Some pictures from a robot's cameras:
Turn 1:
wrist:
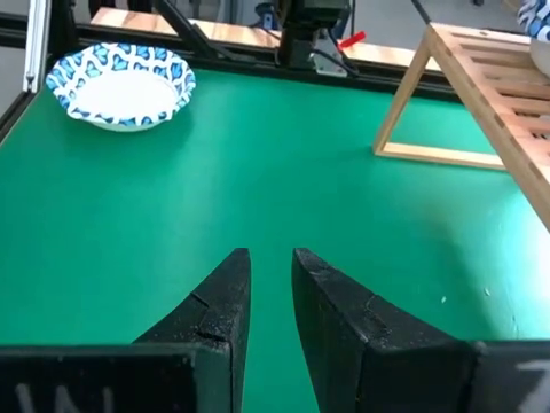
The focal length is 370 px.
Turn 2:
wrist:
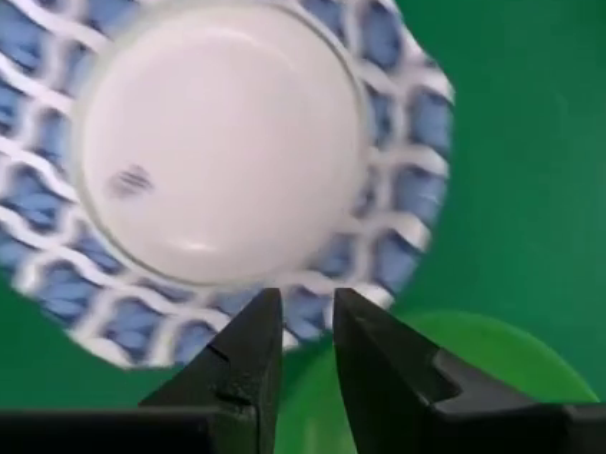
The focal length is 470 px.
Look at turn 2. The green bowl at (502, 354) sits 0.20 m from the camera.
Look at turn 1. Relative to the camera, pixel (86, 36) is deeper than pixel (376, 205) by 0.15 m.
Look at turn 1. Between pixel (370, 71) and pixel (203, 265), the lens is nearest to pixel (203, 265).
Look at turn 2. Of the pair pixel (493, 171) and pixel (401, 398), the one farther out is pixel (493, 171).
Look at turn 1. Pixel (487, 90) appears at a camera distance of 0.32 m.
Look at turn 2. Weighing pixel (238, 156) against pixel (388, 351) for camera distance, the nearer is pixel (388, 351).
